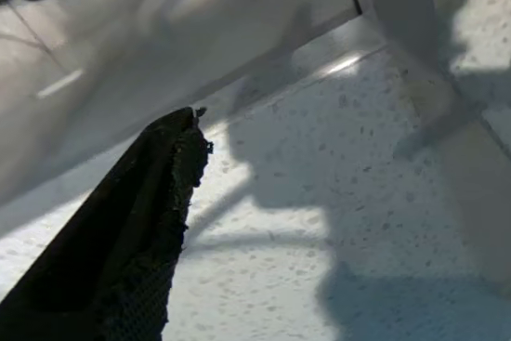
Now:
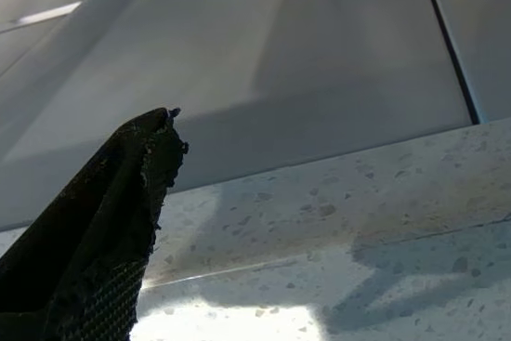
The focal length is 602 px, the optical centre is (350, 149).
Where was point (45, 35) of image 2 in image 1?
[58, 97]
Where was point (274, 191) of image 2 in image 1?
[221, 98]
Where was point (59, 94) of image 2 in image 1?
[75, 124]
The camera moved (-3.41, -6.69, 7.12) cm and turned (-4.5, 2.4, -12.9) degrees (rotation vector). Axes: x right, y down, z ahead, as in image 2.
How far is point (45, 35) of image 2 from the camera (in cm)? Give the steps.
Same point in image 1: (58, 97)
Lens distortion: small
Corrected for the turn = (58, 97) rotated by (4.5, -2.4, 12.9) degrees = (47, -22)
Disparity in y = -22 - 35 = -57 px
Pixels from centre = -22 - 149 = -171 px
Depth = (focal length * move down - pixels from centre * move ahead) / disparity = (602 * (-6.69) - (-171) * 7.12) / (-57) = (-4027.38 - (-1217.52)) / (-57) = -2809.86 / (-57) = 49.3 cm
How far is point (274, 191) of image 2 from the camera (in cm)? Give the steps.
Same point in image 1: (221, 98)
Lens distortion: small
Corrected for the turn = (221, 98) rotated by (4.5, -2.4, 12.9) degrees = (213, 19)
Disparity in y = 19 - 191 = -172 px
Pixels from centre = 19 - 149 = -130 px
Depth = (focal length * move down - pixels from centre * move ahead) / disparity = (602 * (-6.69) - (-130) * 7.12) / (-172) = (-4027.38 - (-925.6)) / (-172) = -3101.78 / (-172) = 18.0 cm
